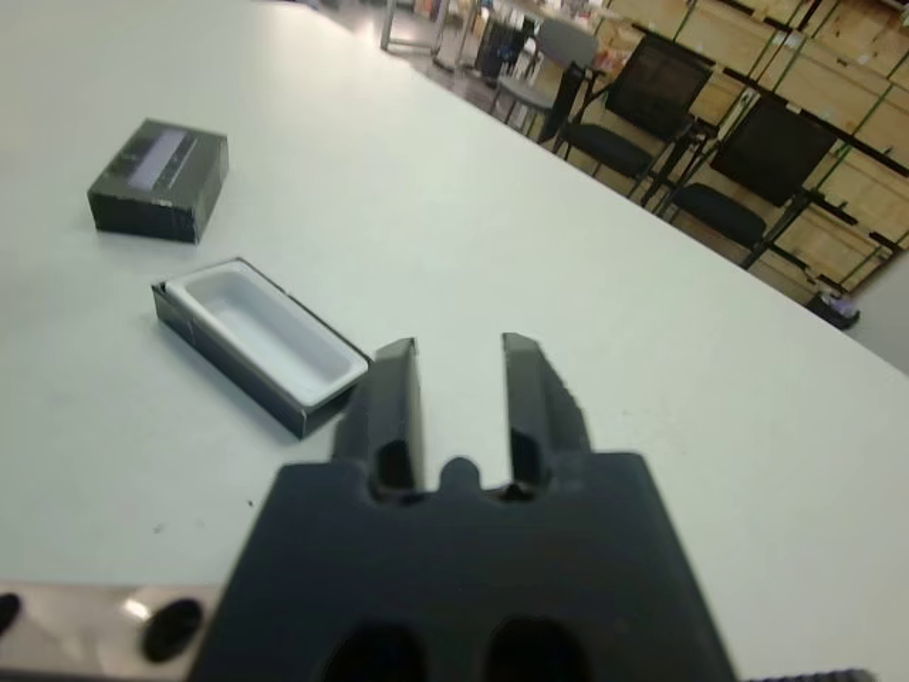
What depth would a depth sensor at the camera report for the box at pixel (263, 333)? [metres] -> ~0.227 m
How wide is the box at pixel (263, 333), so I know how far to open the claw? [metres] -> ~0.050 m
